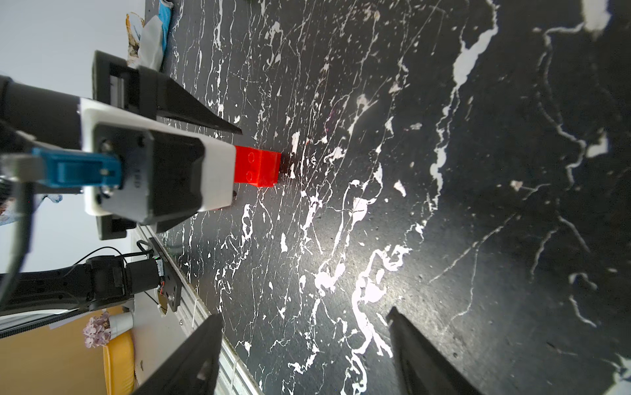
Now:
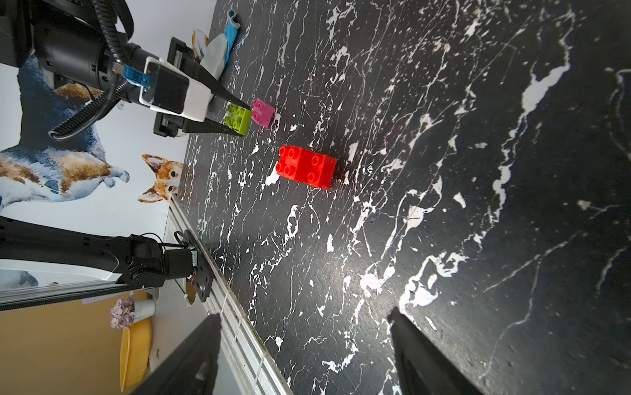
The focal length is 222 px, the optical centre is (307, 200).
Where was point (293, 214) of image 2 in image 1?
[246, 214]
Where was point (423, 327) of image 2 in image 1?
[376, 324]
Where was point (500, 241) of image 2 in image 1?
[440, 230]
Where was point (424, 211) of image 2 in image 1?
[367, 203]
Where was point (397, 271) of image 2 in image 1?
[347, 268]
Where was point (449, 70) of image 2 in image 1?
[381, 43]
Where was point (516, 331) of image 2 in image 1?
[459, 322]
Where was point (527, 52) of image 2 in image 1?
[456, 16]
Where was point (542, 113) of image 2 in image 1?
[473, 85]
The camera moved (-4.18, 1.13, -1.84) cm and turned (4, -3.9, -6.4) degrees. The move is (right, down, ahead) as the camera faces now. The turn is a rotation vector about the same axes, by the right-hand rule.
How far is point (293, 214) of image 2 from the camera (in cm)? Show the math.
In image 1: (246, 214)
Lens distortion: small
Corrected for the turn = (246, 214) rotated by (-4, 3.9, 6.4) degrees = (260, 223)
Disparity in x = 260 - 293 = -33 px
Pixels from centre = 260 - 307 = -47 px
Depth = (focal length * move right - pixels from centre * move ahead) / disparity = (222 * (-4.18) - (-47) * (-1.84)) / (-33) = (-927.96 - 86.48) / (-33) = -1014.44 / (-33) = 30.7 cm
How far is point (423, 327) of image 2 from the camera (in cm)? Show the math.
In image 1: (376, 324)
Lens distortion: small, but non-square pixels can throw off triangulation
Depth by eye: about 18.1 cm
